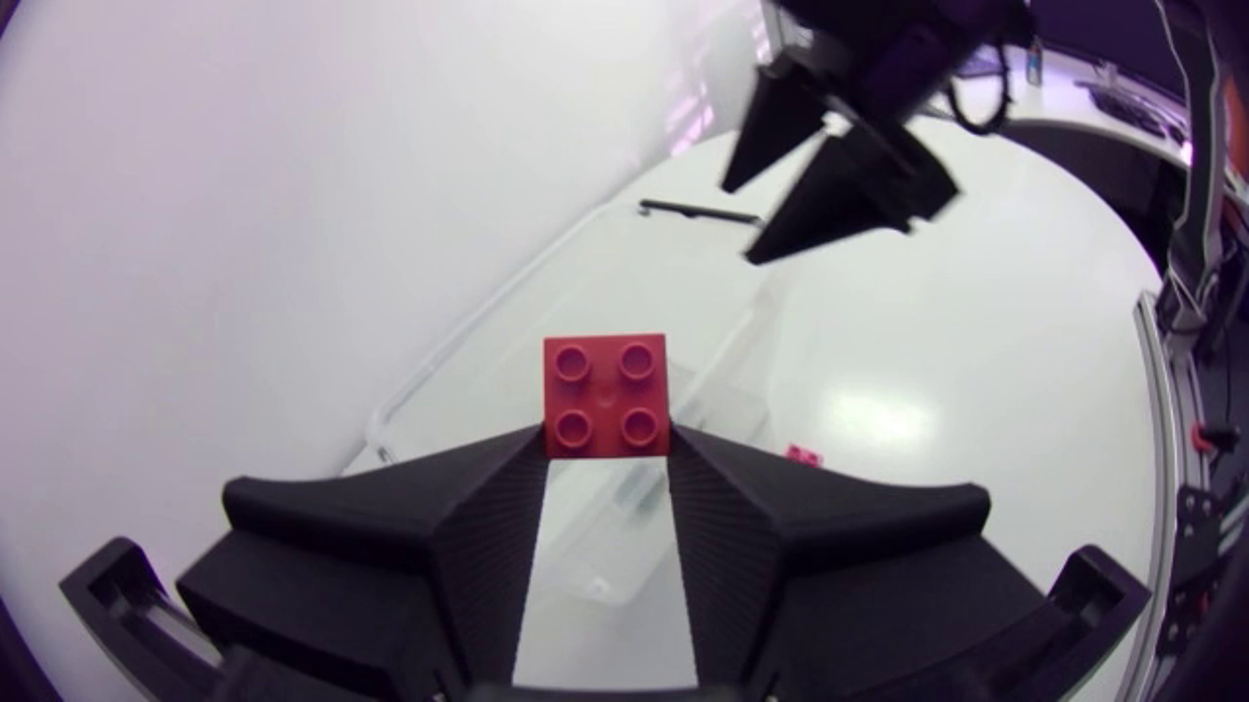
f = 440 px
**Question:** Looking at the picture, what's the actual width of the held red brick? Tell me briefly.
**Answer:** 2.9 centimetres

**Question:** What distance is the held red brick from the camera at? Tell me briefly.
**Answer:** I'd estimate 10.3 centimetres.

